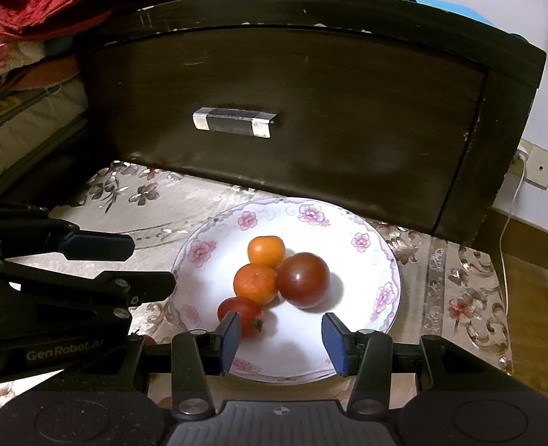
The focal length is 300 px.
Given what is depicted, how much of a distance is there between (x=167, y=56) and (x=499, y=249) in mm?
825

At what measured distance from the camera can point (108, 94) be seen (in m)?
0.35

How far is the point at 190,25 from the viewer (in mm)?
241

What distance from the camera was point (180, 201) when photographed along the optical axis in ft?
1.13

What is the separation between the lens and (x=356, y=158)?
0.895 ft

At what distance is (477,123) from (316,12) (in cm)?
16.0

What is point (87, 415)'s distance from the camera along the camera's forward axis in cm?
4.3

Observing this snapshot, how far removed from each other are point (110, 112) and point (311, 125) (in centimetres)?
29.8

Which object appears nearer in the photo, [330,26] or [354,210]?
[330,26]

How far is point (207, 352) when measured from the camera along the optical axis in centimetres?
9.1

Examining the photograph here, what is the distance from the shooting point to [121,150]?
40.8 centimetres

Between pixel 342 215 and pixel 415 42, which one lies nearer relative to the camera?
pixel 415 42

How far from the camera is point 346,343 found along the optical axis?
0.10 m

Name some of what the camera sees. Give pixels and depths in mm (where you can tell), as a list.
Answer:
- white flower-rimmed porcelain plate (378, 297): 213 mm
- small red tomato (243, 314)
- large dark-red tomato (302, 280): 207 mm

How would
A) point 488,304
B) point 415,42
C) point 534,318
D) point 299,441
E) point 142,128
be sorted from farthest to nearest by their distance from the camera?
point 534,318, point 142,128, point 488,304, point 415,42, point 299,441

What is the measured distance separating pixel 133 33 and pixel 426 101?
1.037ft

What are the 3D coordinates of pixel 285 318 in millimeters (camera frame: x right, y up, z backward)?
(8, -73, -221)

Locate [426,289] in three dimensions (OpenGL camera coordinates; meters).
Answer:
(0.138, -0.058, -0.238)
